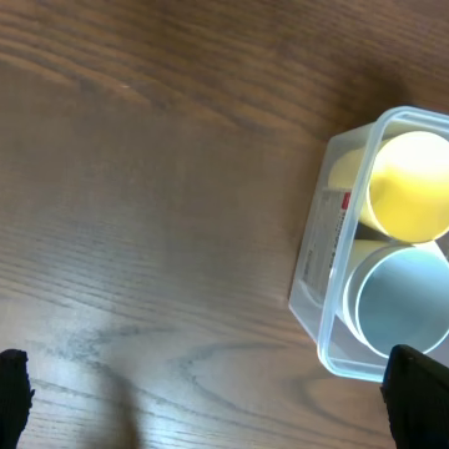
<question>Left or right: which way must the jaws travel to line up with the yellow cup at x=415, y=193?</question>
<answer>right</answer>
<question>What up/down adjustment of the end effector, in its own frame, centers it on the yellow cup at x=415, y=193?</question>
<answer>down by 44 millimeters</answer>
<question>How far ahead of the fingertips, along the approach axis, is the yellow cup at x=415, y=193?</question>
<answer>222 millimeters</answer>
